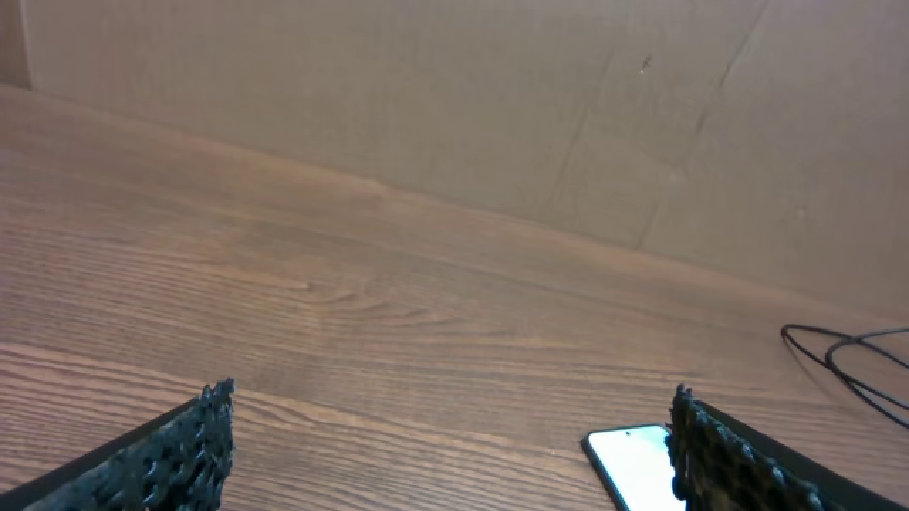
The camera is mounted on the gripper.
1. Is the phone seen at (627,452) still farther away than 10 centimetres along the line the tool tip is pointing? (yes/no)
yes
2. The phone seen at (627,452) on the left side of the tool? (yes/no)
no
